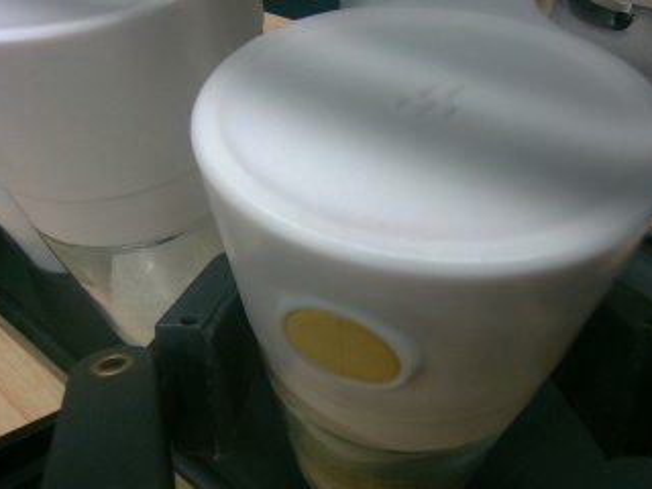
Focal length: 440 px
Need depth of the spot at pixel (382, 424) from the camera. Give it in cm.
7.0 centimeters
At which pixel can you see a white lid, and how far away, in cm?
(437, 174), 5.1 centimeters
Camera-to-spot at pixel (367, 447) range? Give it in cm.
7.8 centimeters
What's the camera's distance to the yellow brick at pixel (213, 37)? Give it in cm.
This photo doesn't show any yellow brick.
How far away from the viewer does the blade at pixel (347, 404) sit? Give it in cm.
I can't see the blade here.
